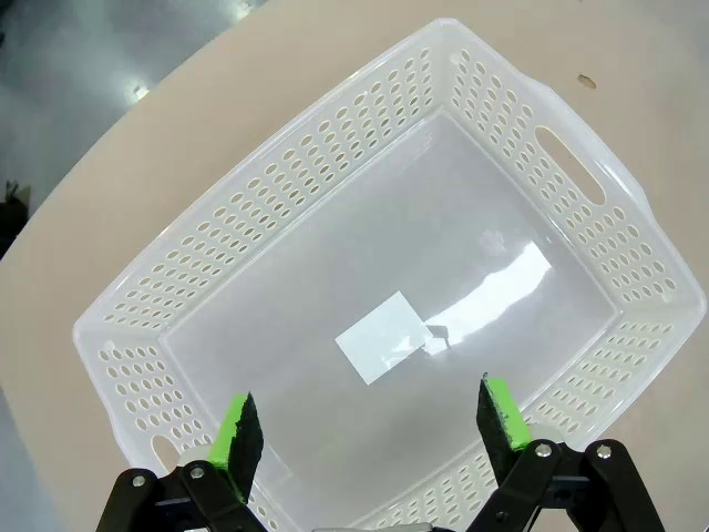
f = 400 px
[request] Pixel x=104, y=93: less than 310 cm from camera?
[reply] yes
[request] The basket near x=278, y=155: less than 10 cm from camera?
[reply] no
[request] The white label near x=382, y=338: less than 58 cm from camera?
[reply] yes
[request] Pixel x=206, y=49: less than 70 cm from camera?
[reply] yes
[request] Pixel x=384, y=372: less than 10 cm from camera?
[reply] no
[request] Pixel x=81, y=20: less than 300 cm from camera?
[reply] yes
